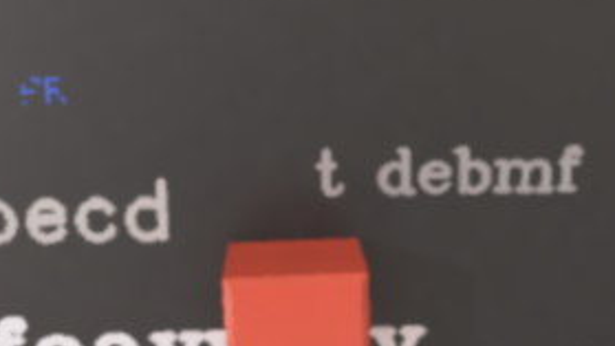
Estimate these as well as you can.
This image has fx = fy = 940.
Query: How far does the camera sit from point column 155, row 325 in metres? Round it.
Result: 0.21 metres.
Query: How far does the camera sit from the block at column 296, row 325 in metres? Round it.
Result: 0.18 metres.
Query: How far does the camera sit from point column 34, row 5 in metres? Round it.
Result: 0.20 metres.
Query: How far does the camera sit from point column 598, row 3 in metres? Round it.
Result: 0.20 metres.
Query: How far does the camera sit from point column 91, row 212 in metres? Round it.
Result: 0.21 metres.
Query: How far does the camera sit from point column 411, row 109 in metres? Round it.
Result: 0.20 metres.
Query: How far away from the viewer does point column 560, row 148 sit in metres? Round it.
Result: 0.21 metres.
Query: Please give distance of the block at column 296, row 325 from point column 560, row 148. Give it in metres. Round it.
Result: 0.07 metres.
